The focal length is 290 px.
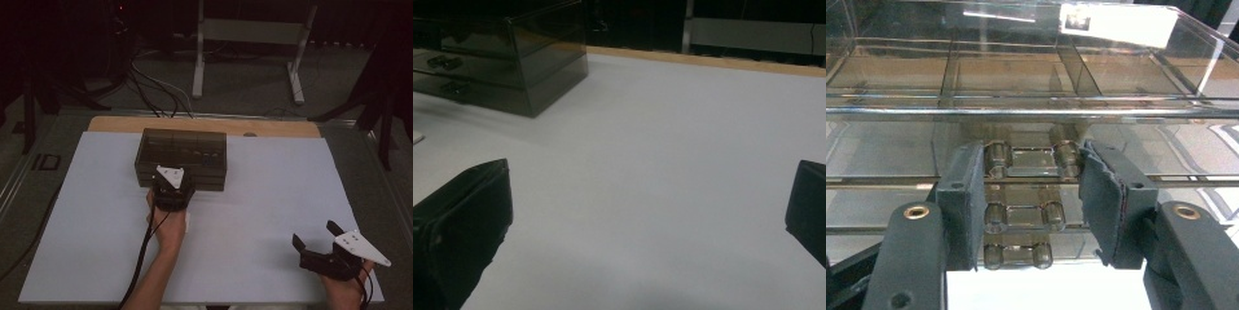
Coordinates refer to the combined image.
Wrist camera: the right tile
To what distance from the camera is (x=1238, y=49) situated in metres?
0.15

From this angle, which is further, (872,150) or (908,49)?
(908,49)

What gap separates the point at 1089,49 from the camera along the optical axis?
0.21m

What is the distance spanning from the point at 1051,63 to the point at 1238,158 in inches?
5.50

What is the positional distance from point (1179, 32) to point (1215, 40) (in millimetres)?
34

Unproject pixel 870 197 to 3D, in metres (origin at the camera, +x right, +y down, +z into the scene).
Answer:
(-0.057, 0.015, 0.097)

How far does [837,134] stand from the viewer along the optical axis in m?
0.08

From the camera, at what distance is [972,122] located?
0.08 metres

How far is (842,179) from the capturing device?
9.1cm

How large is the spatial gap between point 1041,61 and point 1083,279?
0.15 metres

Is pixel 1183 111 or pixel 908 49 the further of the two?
pixel 908 49

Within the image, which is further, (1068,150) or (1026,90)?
(1026,90)

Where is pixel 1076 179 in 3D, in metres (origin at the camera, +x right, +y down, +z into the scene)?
(0.015, 0.009, 0.102)

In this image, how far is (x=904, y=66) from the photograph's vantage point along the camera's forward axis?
0.656 feet

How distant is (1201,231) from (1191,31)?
16.2 cm

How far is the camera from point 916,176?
0.310 feet

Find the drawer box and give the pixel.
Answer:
[1004, 95]

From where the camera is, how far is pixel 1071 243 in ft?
0.49
